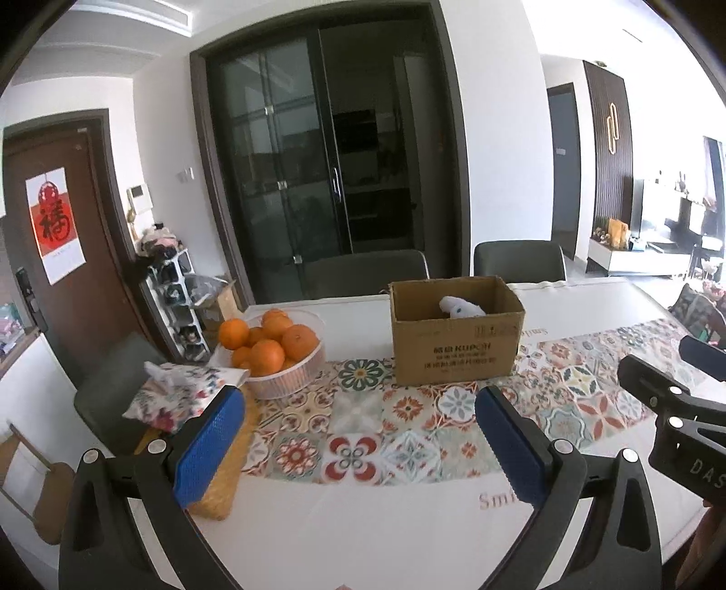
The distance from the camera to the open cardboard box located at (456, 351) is 46.1 cm.
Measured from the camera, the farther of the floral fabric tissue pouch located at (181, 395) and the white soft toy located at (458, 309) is the white soft toy.
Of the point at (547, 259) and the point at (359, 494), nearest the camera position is the point at (359, 494).
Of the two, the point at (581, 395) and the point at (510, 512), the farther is the point at (581, 395).
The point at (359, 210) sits 198.3 cm from the camera.
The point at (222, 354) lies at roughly 56.9 cm from the camera.
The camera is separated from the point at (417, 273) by 83.4 cm.
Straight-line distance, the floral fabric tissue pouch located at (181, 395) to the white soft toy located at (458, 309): 51.8 cm.
